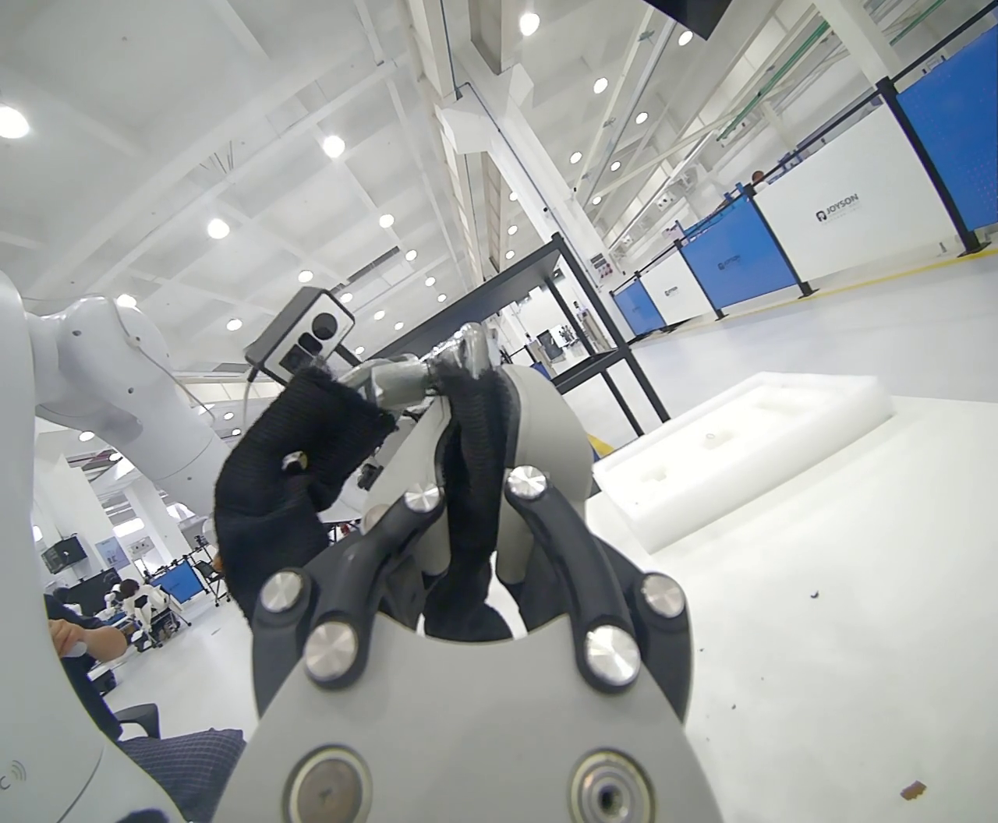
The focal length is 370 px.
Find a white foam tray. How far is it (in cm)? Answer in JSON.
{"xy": [708, 461], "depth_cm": 41.3}
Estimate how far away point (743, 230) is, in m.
3.277
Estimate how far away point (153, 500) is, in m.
5.579
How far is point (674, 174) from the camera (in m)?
5.638
